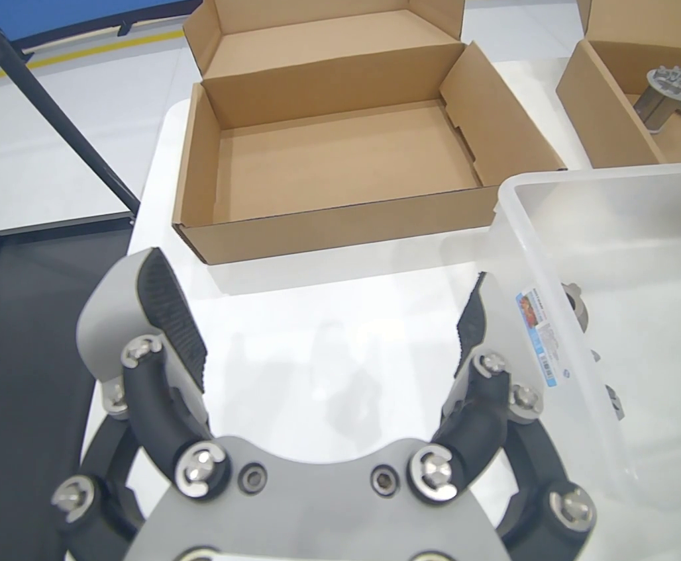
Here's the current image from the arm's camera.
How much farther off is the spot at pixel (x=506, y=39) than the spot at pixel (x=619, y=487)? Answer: Something like 47.1 in.
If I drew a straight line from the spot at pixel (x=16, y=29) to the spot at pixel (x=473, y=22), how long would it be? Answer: Approximately 96.3 in.
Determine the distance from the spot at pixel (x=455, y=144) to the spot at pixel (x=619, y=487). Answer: Approximately 13.2 in.
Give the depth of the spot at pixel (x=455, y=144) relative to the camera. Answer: Somewhere near 14.6 in.
